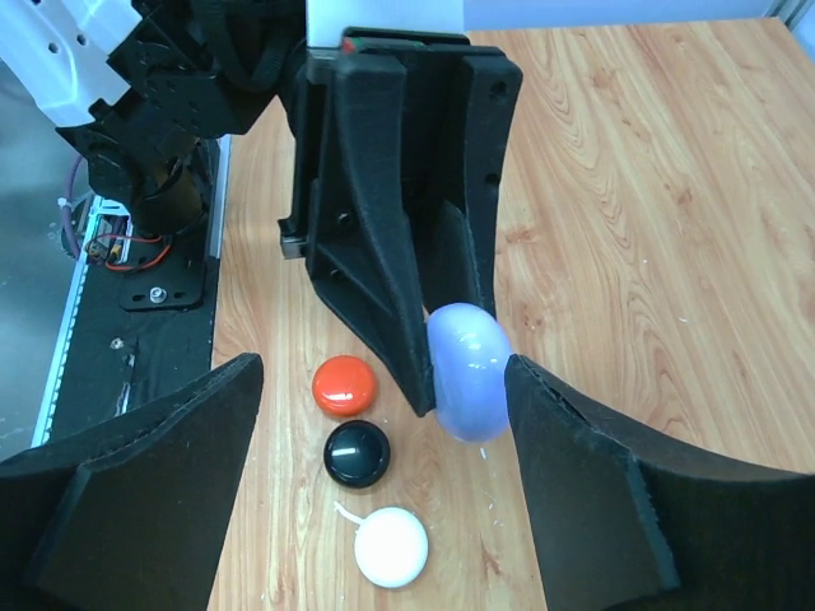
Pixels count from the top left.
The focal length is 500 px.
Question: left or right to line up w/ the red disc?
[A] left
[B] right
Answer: [A]

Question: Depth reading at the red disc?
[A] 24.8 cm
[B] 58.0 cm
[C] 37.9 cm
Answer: [C]

